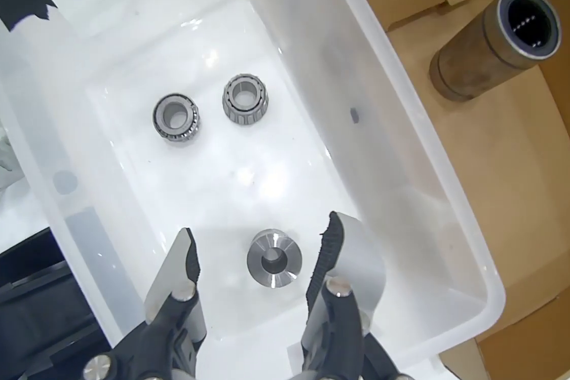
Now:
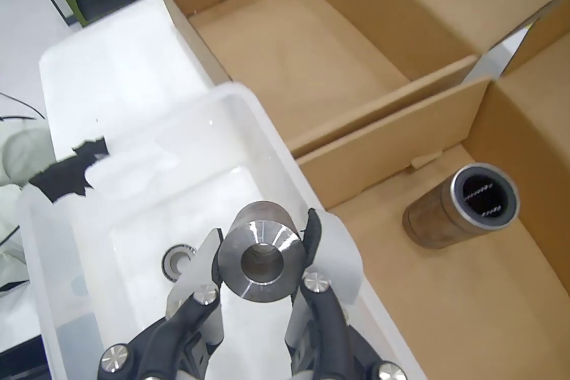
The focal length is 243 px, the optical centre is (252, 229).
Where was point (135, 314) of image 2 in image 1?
[131, 184]
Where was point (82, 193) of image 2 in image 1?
[45, 16]
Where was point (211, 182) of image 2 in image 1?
[204, 19]
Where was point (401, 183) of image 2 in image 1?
[431, 25]
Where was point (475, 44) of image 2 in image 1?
out of view
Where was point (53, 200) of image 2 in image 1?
[10, 27]
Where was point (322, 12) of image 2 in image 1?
out of view
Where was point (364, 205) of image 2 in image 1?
hidden
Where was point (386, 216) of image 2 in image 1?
[412, 64]
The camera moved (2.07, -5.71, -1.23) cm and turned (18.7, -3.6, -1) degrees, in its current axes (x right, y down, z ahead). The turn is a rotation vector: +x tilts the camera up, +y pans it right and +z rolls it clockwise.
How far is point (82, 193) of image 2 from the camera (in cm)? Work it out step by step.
Match in image 1: (45, 16)
Lens distortion: too large to triangulate
Depth by eye ≈ 19.9 cm
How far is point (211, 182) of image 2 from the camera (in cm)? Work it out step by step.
Match in image 1: (204, 19)
Lens distortion: too large to triangulate
Depth by eye ≈ 26.6 cm
